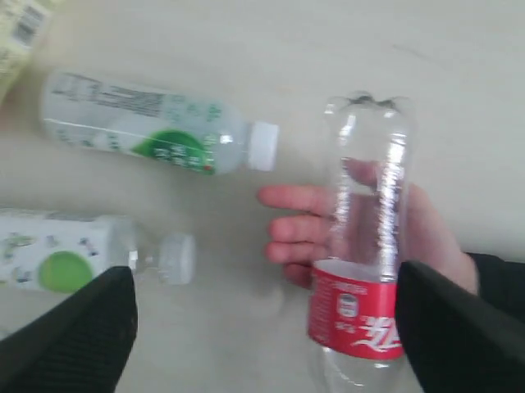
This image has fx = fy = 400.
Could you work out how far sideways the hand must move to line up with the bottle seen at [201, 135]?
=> 43 mm left
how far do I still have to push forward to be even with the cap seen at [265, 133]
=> 209 mm
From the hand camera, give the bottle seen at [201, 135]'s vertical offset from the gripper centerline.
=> 3 mm up
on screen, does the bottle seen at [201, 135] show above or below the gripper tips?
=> above
